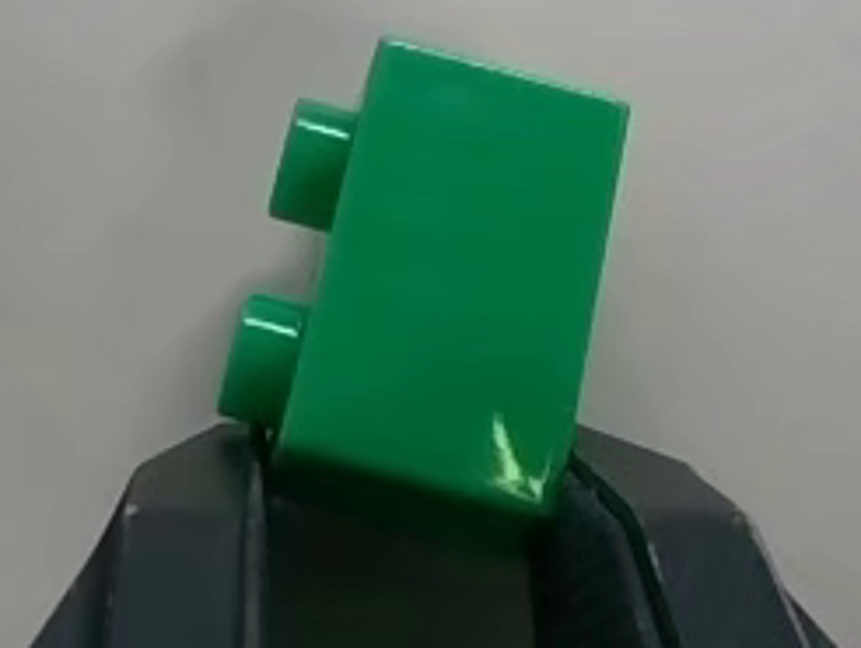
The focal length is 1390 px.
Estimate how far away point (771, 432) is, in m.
0.104
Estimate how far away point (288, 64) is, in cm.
11.6
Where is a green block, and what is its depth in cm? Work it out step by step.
Location: (446, 288)
Edges: (377, 487), (487, 67)
Apparent span = √((487 - 377)² + (487 - 67)²) = 434 px
True span ≈ 3.0 cm
Distance from the camera = focal length × true span / apparent span = 1390 × 3.0 / 434 = 9.6 cm
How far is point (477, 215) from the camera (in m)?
0.091
